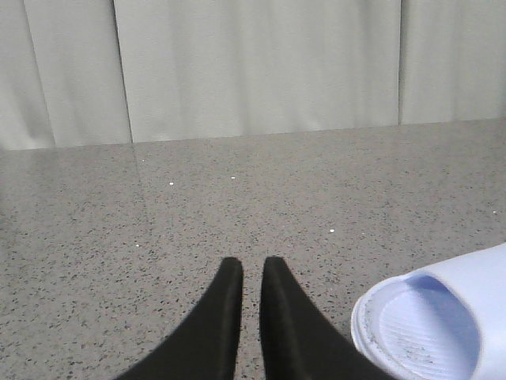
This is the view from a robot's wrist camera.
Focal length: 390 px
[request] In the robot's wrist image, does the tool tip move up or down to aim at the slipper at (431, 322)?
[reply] Down.
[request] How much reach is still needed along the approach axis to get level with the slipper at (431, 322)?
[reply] 6.8 centimeters.
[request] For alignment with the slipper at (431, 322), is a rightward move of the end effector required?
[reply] Yes.
